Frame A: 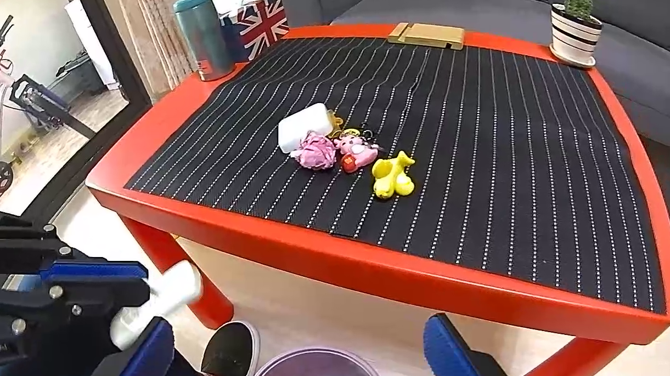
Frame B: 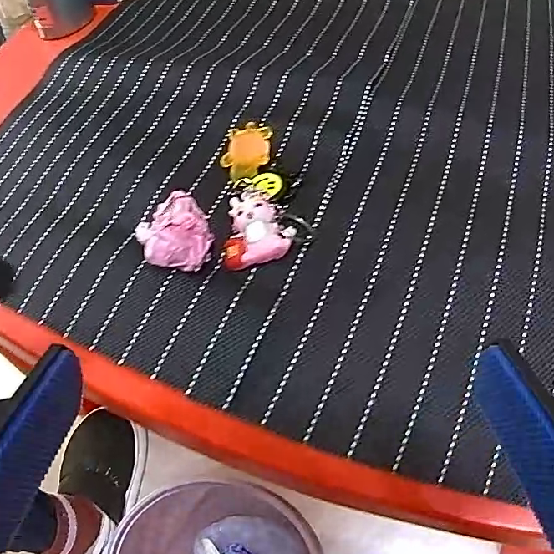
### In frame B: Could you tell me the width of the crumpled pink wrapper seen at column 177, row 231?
Just about 4 centimetres.

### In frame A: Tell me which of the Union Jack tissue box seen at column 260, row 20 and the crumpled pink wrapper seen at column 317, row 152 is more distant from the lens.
It would be the Union Jack tissue box.

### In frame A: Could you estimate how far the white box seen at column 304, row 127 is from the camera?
Approximately 33 centimetres.

